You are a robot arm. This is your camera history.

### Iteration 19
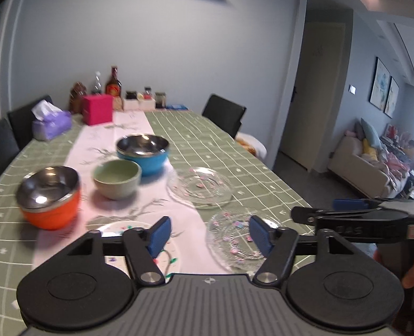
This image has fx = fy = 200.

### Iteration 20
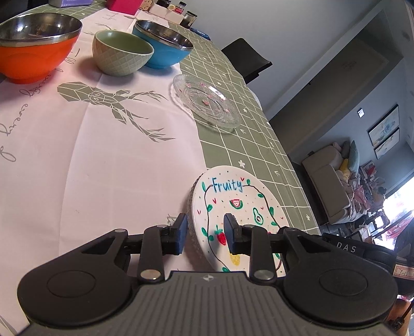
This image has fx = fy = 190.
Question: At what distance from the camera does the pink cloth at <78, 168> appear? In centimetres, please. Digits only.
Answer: 14.2

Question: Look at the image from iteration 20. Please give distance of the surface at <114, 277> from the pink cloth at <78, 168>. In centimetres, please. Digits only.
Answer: 12.6

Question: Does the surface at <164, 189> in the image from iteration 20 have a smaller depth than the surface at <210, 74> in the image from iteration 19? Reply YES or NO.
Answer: YES

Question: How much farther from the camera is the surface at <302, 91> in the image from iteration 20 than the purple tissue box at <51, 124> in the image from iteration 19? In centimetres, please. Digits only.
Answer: 199.9

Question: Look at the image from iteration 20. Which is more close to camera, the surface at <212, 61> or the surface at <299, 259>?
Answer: surface at <299, 259>

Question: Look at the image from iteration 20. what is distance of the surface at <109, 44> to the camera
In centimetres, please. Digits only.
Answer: 24.0

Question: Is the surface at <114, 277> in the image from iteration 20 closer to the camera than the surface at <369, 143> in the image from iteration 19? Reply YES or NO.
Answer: YES

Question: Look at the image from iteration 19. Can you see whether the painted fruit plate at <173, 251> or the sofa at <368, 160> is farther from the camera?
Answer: sofa

